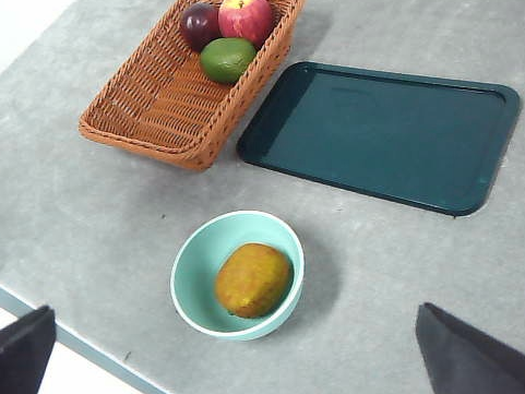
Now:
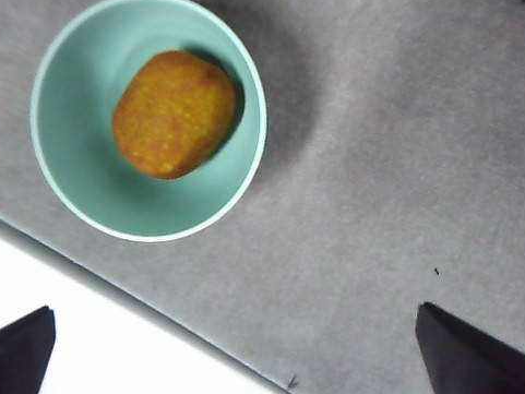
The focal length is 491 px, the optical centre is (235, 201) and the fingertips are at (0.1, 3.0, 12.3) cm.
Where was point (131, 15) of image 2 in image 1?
[232, 226]
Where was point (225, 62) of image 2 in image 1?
[283, 251]
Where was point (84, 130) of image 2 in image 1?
[196, 290]
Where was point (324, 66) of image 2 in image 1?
[342, 258]
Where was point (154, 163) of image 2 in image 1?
[238, 298]
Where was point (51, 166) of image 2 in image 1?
[178, 299]
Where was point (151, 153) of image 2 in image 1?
[237, 291]
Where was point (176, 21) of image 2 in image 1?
[256, 230]
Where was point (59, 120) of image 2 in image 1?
[185, 280]
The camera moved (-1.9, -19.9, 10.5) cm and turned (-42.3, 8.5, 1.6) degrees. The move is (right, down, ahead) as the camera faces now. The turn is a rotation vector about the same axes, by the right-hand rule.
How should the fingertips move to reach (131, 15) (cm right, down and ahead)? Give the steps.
Same point in image 1: (232, 226)
Lens distortion: small
Corrected for the turn = (232, 226) rotated by (42.3, -8.5, -1.6) degrees = (137, -205)
Parallax in y = -205 − 15 = -220 px
Pixels from centre = -205 − 201 = -406 px
Depth = (focal length × move down − pixels from centre × move ahead) ÷ parallax = (491 × (-19.9) − (-406) × 10.5) ÷ (-220) = (-9770.9 − (-4263)) ÷ (-220) = -5507.9 ÷ (-220) = 25.0 cm
Right of the camera = (x − centre x) × depth ÷ focal length = (131 − 235) × 25.0 ÷ 491 = -5.3 cm
Down from the camera = (y − centre y) × depth ÷ focal length = (15 − 201) × 25.0 ÷ 491 = -9.5 cm
Offset = (right, down, depth) − fingertips = (-5.3, -9.5, 25.0) − (0.1, 3.0, 12.3) = (-5.4, -12.5, 12.7) cm
Between the fingers? no
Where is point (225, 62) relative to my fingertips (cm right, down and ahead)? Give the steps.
Same point in image 1: (283, 251)
Lens distortion: small
Corrected for the turn = (283, 251) rotated by (42.3, -8.5, -1.6) degrees = (204, -163)
Parallax in y = -163 − 62 = -225 px
Pixels from centre = -163 − 201 = -364 px
Depth = (focal length × move down − pixels from centre × move ahead) ÷ parallax = (491 × (-19.9) − (-364) × 10.5) ÷ (-225) = (-9770.9 − (-3822)) ÷ (-225) = -5948.9 ÷ (-225) = 26.4 cm
Right of the camera = (x − centre x) × depth ÷ focal length = (225 − 235) × 26.4 ÷ 491 = -0.5 cm
Down from the camera = (y − centre y) × depth ÷ focal length = (62 − 201) × 26.4 ÷ 491 = -7.5 cm
Offset = (right, down, depth) − fingertips = (-0.5, -7.5, 26.4) − (0.1, 3.0, 12.3) = (-0.6, -10.5, 14.1) cm
Between the fingers? no
